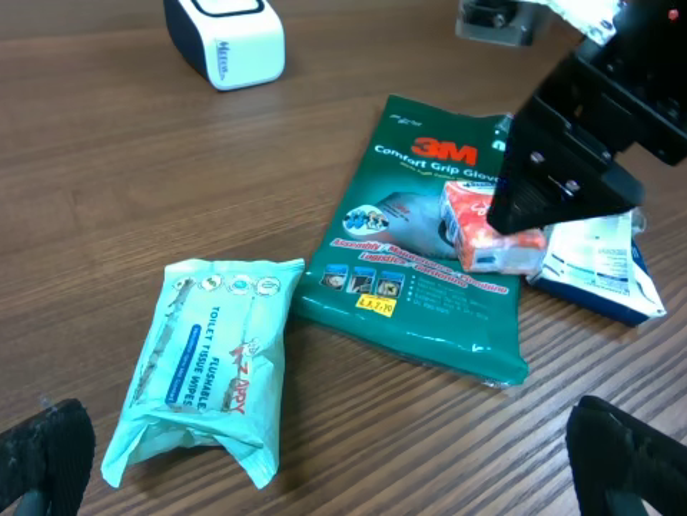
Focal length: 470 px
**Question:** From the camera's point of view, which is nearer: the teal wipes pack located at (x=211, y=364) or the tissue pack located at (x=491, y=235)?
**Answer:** teal wipes pack

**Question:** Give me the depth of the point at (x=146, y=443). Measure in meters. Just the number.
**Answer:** 0.190

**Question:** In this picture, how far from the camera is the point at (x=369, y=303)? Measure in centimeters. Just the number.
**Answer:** 26.7

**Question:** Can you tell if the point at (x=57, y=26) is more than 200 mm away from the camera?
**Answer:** yes

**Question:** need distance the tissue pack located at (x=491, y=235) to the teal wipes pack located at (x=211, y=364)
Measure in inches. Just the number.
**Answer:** 7.2

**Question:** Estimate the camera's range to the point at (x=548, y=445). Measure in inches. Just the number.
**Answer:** 9.5

